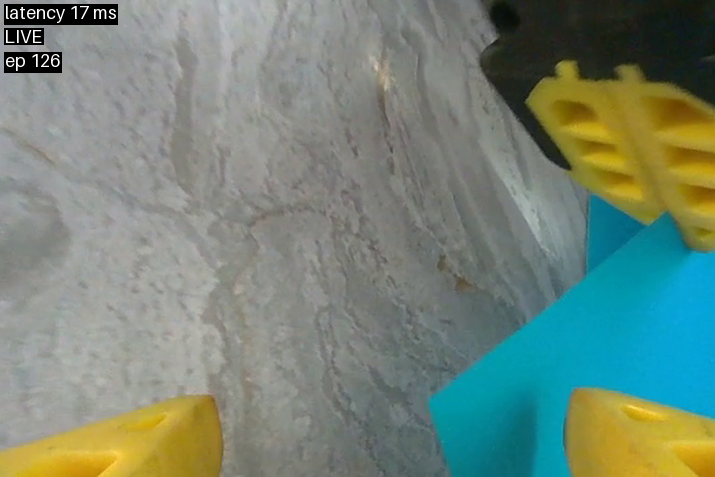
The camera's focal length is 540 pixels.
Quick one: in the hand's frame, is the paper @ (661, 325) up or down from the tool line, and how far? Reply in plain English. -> The tool-frame vertical offset from the gripper line to the paper @ (661, 325) comes out to 0.3 centimeters up.
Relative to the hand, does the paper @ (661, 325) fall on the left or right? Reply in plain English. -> Relative to my fingers, the paper @ (661, 325) is on my right.
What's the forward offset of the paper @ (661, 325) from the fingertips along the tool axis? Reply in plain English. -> Depth-wise, along the approach, the paper @ (661, 325) lies in front of the fingers by 2.2 centimeters.
